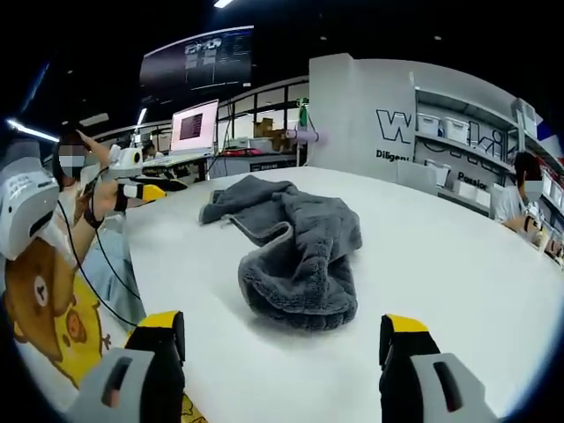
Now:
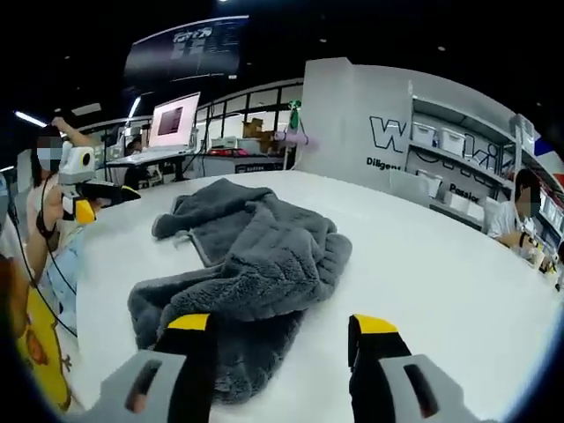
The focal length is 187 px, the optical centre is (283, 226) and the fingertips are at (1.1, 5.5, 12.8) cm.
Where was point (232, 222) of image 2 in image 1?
[263, 208]
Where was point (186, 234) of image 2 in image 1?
[229, 218]
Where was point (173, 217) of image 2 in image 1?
[215, 206]
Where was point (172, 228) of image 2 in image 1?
[217, 214]
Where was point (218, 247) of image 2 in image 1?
[259, 226]
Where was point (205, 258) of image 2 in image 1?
[251, 234]
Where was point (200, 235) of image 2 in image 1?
[240, 218]
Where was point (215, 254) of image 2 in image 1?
[258, 231]
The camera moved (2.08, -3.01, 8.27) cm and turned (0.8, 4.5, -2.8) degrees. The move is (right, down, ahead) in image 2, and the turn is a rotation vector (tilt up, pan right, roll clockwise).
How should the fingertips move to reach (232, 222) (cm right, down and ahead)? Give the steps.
Same point in image 1: (263, 208)
Lens distortion: too large to triangulate
Depth by eye: about 33.5 cm
Right of the camera: about -9.4 cm
Down from the camera: about -0.7 cm
From the fingertips = (right, down, depth) - fingertips = (-9.4, -0.7, 33.5) - (1.1, 5.5, 12.8) = (-10.5, -6.2, 20.7) cm
Between the fingers? no
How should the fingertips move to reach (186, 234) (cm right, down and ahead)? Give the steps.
Same point in image 1: (229, 218)
Lens distortion: too large to triangulate
Depth by eye: about 29.6 cm
Right of the camera: about -17.0 cm
Down from the camera: about 1.5 cm
From the fingertips = (right, down, depth) - fingertips = (-17.0, 1.5, 29.6) - (1.1, 5.5, 12.8) = (-18.1, -4.0, 16.8) cm
Between the fingers? no
